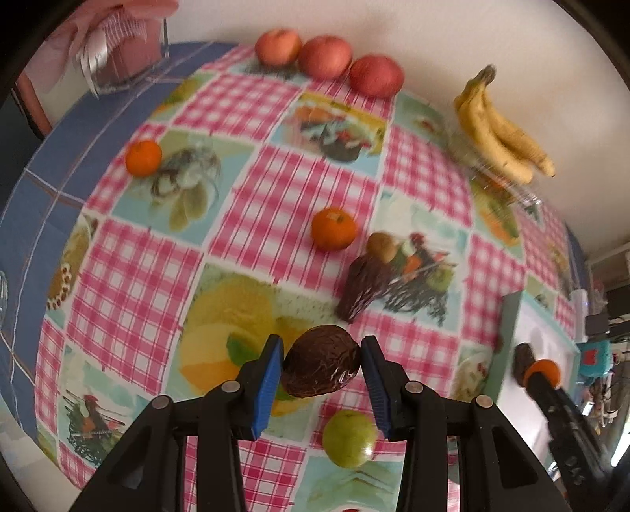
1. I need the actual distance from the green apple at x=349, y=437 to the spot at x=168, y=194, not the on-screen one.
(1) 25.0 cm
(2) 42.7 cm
1
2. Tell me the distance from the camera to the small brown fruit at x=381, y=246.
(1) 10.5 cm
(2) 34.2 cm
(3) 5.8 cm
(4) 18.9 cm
4
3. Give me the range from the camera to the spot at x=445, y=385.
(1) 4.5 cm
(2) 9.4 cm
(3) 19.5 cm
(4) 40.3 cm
3
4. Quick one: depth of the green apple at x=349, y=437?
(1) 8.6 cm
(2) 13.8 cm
2
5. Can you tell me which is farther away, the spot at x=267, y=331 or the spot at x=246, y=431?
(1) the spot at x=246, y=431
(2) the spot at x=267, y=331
2
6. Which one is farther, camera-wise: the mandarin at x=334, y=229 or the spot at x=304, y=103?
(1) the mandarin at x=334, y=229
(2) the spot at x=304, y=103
2
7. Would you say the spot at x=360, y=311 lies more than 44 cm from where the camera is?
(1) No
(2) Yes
1
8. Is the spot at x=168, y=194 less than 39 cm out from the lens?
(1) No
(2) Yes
2
